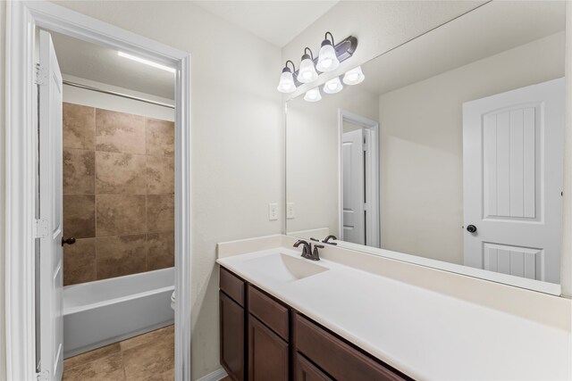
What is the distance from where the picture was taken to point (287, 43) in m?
1.88

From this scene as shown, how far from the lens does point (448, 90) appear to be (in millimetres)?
1052

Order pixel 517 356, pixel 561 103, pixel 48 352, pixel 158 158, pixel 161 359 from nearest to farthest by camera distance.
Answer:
pixel 517 356 → pixel 561 103 → pixel 48 352 → pixel 161 359 → pixel 158 158

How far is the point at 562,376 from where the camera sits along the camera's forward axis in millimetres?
555

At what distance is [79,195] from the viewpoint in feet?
7.93

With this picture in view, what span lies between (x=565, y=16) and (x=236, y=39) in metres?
1.66

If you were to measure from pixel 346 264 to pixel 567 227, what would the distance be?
35.9 inches

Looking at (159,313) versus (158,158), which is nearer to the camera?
(159,313)

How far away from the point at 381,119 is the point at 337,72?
1.58ft

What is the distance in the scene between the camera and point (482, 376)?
1.83ft

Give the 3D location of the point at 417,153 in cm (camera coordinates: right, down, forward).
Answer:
(65, -18, 117)

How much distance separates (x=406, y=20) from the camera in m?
1.19

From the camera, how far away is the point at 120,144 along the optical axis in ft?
8.68

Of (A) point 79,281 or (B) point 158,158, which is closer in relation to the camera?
(A) point 79,281

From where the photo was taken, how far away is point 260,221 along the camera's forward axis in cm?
183

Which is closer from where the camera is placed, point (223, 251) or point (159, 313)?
point (223, 251)

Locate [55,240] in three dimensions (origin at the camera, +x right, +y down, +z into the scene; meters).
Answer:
(-1.34, 0.29, 1.38)

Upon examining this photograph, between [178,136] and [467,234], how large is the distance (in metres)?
1.62

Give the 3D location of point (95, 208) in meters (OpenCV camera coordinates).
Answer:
(-2.03, 0.19, 2.51)

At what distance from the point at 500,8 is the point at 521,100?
1.26ft

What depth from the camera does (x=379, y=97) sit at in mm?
1303

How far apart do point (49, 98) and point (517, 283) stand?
88.3 inches

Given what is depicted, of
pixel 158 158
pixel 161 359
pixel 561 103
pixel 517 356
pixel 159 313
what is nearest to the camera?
pixel 517 356
